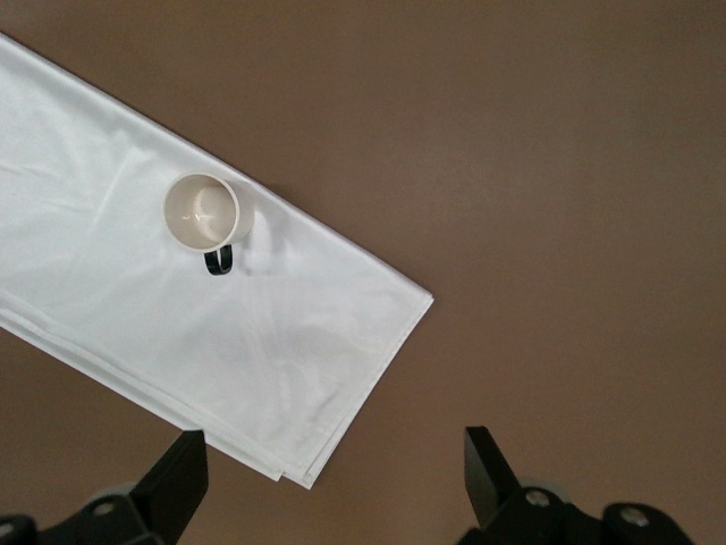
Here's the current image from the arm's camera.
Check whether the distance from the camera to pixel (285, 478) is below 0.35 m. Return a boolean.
False
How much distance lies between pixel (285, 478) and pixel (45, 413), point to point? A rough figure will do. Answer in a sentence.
From pixel (285, 478) to pixel (45, 413) it is 0.36 m.
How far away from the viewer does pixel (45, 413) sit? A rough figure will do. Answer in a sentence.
Pixel (45, 413) has a depth from the camera of 0.63 m.
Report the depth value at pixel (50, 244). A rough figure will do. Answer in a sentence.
Pixel (50, 244) appears at a camera distance of 0.60 m.
